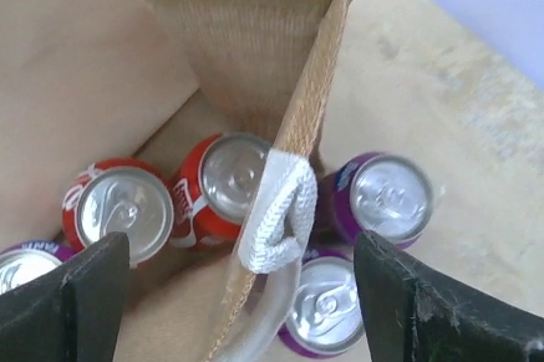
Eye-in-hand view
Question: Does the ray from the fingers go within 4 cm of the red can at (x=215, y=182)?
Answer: no

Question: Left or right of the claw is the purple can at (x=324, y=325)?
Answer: right

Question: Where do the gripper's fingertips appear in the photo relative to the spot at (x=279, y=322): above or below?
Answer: above

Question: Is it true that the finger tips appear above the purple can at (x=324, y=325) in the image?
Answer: yes

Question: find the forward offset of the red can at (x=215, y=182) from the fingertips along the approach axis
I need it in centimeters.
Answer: ~10 cm

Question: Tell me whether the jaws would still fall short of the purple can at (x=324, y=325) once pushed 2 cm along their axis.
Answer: yes

